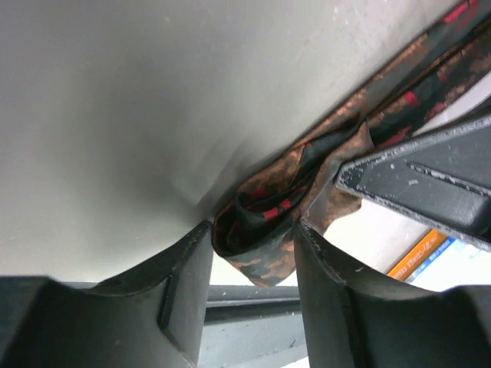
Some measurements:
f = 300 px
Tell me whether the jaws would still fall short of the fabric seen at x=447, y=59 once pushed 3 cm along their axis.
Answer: Yes
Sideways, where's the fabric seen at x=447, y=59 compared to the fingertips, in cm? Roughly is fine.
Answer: 10 cm right
